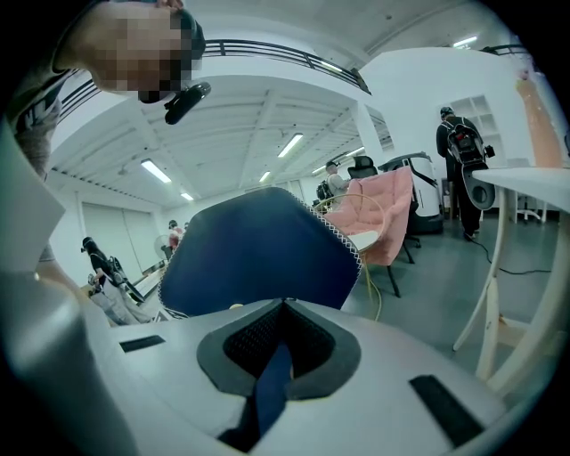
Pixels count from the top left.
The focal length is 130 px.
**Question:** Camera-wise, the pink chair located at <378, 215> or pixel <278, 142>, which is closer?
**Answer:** pink chair located at <378, 215>

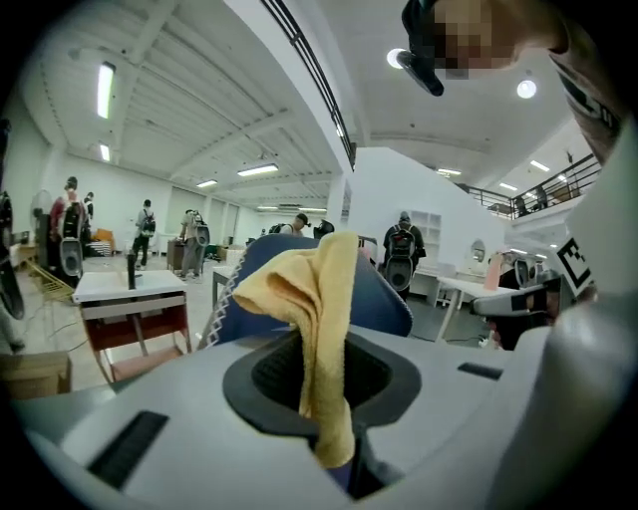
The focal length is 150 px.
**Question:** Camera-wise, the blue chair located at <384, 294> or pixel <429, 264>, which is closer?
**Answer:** blue chair located at <384, 294>

